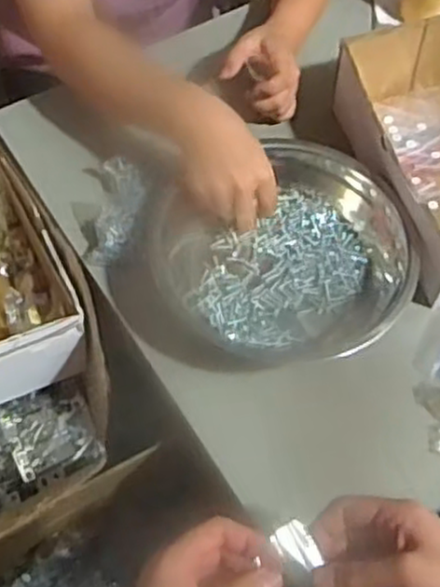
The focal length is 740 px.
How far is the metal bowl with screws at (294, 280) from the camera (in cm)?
75.3
